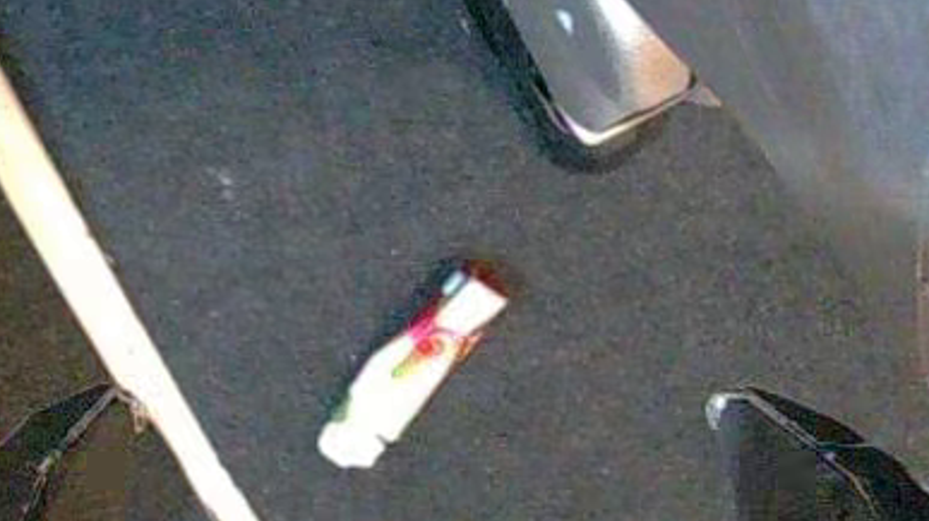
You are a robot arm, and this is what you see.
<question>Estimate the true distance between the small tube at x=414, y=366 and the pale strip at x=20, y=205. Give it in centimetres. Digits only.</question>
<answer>26.2</answer>
